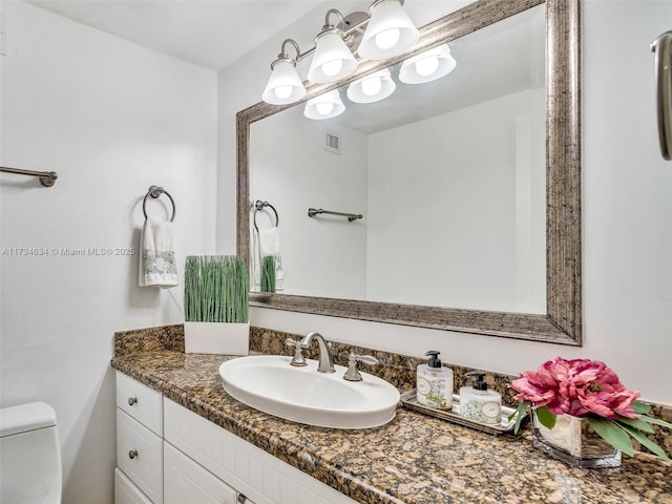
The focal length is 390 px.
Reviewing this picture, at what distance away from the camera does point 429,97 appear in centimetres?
127

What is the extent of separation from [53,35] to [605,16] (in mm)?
1933

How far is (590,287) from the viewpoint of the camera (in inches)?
36.3

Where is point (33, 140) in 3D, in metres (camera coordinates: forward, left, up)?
(1.54, 1.19, 0.44)

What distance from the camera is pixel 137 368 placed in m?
1.54

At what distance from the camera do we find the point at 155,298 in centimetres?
187

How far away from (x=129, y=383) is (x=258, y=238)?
0.81m

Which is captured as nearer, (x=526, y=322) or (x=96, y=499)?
(x=526, y=322)

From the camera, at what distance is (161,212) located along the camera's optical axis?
190 cm

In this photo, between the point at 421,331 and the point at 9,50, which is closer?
the point at 421,331

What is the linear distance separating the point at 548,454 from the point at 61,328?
175 centimetres

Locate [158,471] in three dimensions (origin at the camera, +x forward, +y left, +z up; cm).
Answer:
(140, 64, -79)

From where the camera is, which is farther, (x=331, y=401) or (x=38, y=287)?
(x=38, y=287)

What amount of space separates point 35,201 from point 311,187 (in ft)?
3.56

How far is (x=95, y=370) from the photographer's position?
5.54ft

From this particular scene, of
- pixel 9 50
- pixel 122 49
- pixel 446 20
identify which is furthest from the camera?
pixel 122 49

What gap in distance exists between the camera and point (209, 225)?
209cm

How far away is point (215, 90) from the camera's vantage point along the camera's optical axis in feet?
6.97

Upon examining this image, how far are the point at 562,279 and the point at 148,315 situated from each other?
170cm

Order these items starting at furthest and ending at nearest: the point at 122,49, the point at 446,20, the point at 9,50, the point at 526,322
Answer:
the point at 122,49 → the point at 9,50 → the point at 446,20 → the point at 526,322

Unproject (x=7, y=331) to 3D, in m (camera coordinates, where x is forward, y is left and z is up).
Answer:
(1.48, 1.24, -0.30)

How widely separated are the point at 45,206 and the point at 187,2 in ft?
3.23

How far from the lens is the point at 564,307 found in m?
0.95
